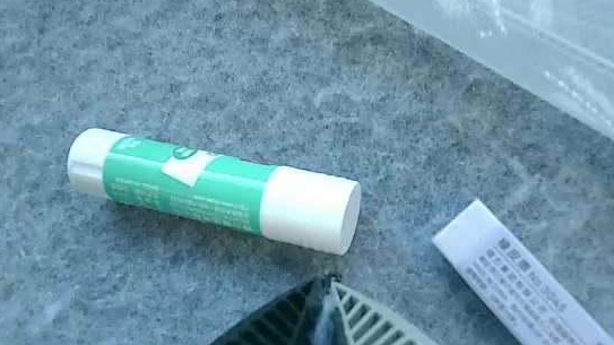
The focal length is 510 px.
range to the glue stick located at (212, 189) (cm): 14.2
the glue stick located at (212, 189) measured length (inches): 3.5
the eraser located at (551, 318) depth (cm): 12.5
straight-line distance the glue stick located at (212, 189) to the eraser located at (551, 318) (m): 0.094
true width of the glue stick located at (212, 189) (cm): 2.0
